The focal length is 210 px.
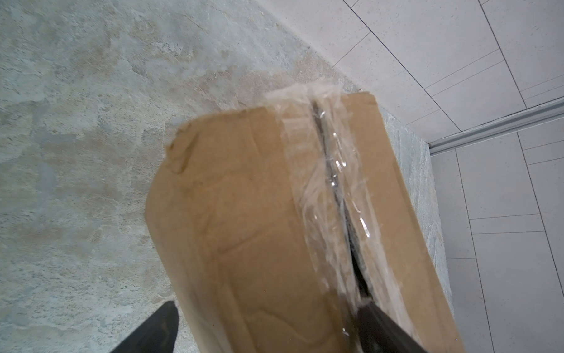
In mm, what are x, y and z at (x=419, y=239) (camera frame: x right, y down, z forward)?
(82, 36, 130)

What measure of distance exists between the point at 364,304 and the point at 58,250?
207 millimetres

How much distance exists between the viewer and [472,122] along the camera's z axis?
24.46 inches

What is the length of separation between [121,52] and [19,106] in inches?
3.69

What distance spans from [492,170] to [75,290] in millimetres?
858

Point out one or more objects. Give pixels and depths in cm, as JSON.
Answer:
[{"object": "back wall", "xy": [463, 57], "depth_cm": 45.5}]

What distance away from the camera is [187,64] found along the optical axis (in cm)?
24.2

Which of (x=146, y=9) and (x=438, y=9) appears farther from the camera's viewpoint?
(x=438, y=9)

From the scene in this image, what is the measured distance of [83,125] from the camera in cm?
16.7

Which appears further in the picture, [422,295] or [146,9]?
[146,9]

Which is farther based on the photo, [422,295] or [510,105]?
[510,105]

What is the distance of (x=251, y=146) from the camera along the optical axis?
76mm

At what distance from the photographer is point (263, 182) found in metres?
0.075

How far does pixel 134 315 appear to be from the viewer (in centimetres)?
15.5

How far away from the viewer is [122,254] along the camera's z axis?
6.32 inches

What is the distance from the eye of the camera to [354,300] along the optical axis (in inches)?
3.31

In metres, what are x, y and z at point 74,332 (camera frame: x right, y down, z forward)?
(-0.150, 0.105, 0.132)

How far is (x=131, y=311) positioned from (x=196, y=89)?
0.710ft
